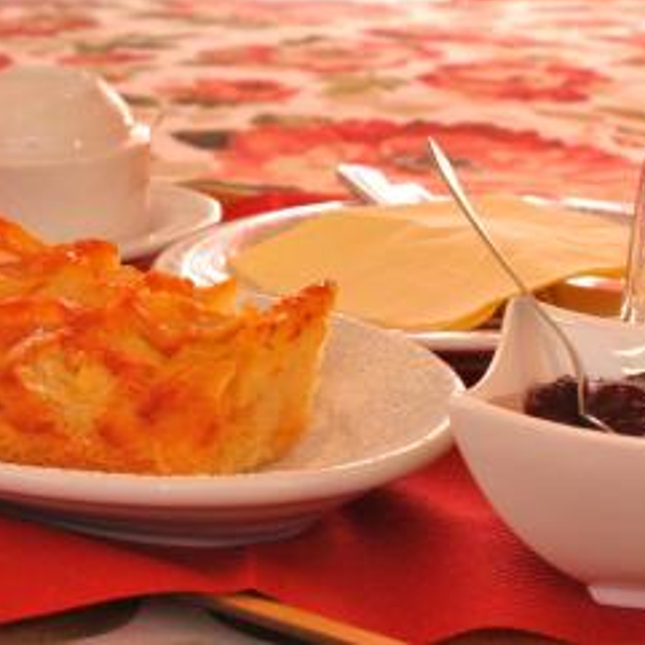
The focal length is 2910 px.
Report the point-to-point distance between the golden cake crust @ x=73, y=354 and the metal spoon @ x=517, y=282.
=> approx. 12.7 centimeters
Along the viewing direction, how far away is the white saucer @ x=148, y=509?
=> approx. 68.2 centimeters
